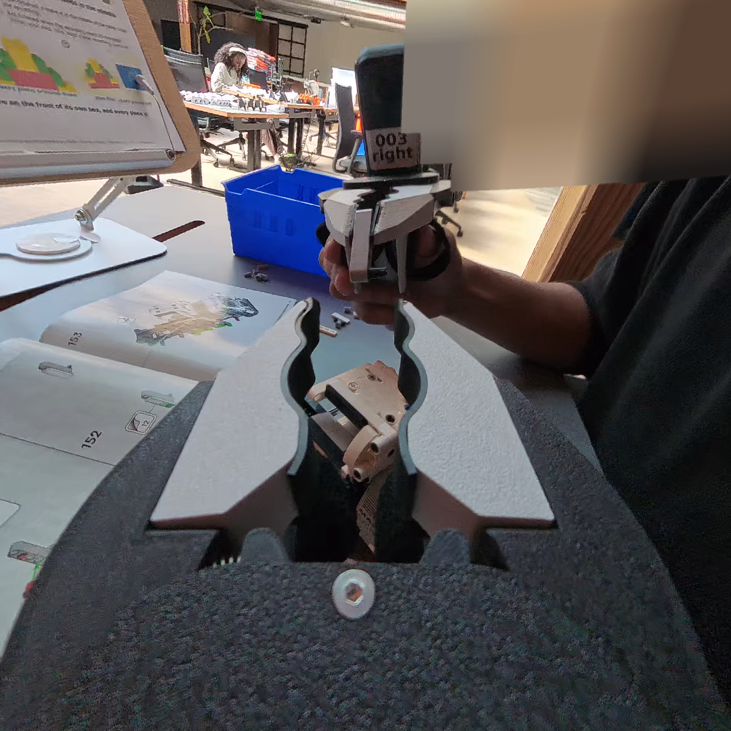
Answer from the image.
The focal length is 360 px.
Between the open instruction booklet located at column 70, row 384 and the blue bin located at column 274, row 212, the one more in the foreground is the open instruction booklet.
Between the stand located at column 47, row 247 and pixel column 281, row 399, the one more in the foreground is pixel column 281, row 399.
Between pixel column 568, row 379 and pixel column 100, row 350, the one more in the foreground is pixel column 100, row 350.
